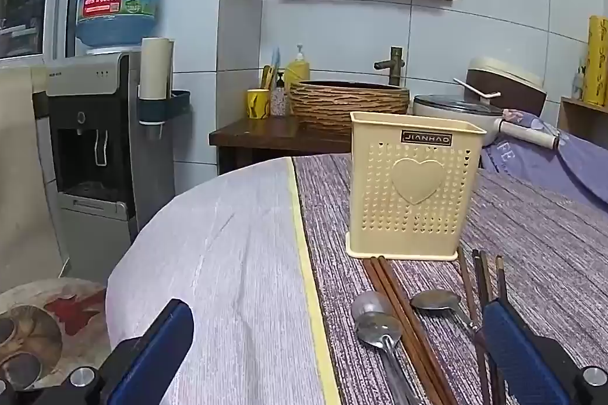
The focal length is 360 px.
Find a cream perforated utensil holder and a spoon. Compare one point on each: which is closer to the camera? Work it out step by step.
Cream perforated utensil holder: at (415, 167), depth ≈ 35.9 cm
Spoon: at (380, 330), depth ≈ 27.1 cm
Depths: 27.1 < 35.9
Closer to the camera: spoon
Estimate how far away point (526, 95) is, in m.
1.074
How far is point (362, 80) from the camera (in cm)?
135.0
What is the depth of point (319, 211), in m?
0.512
